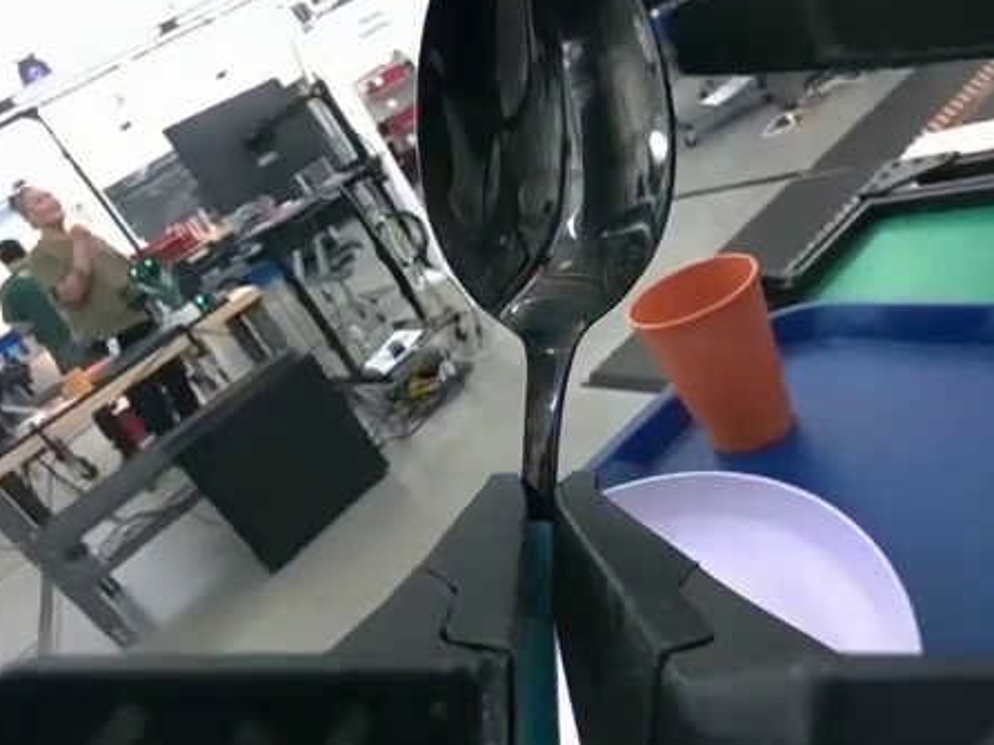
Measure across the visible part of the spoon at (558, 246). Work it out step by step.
Physical size ~ 3.3 cm
Opposite edges: (441, 246), (654, 246)
Size in pixels = 654 - 441 = 213 px
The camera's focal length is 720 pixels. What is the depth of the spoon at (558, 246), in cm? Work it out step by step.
Depth = focal length * physical size / size in pixels = 720 * 3.3 / 213 = 11.2 cm
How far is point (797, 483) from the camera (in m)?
0.421
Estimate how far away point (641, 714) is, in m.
0.062
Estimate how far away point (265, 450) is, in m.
2.514
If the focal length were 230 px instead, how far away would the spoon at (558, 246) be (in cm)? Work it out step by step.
Depth = focal length * physical size / size in pixels = 230 * 3.3 / 213 = 3.6 cm
